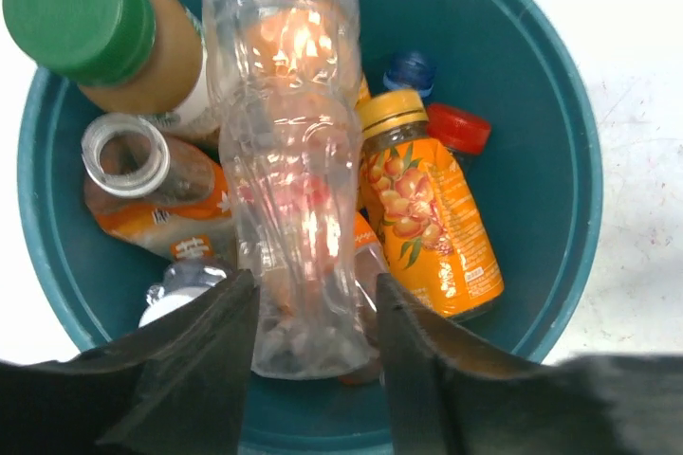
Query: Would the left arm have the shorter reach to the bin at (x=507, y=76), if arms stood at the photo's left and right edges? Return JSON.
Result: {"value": "no"}
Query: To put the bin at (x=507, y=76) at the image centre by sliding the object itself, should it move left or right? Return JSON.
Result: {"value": "left"}
